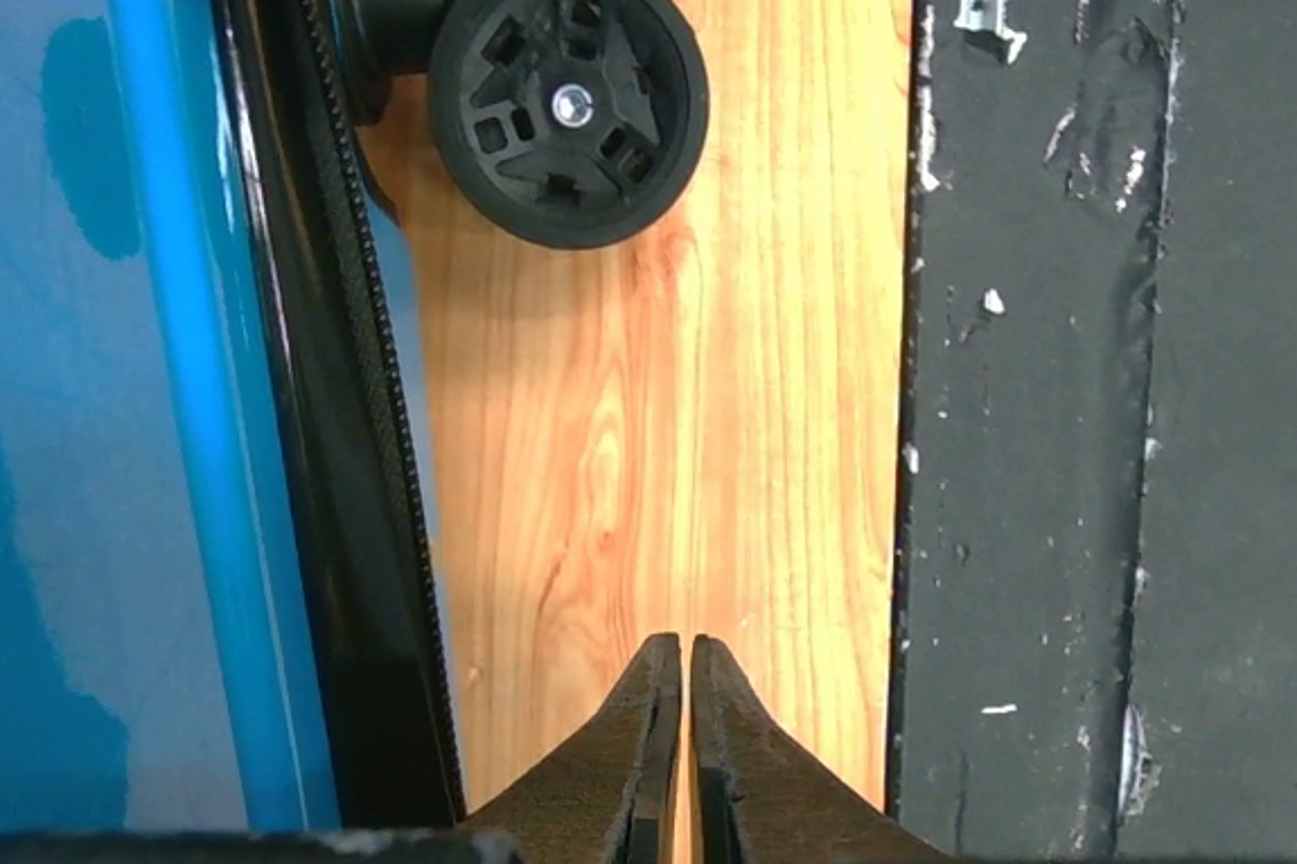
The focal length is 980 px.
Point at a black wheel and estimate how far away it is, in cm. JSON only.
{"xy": [565, 66], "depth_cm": 18.5}
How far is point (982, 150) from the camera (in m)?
0.24
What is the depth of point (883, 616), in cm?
25.4
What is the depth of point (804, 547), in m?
0.25
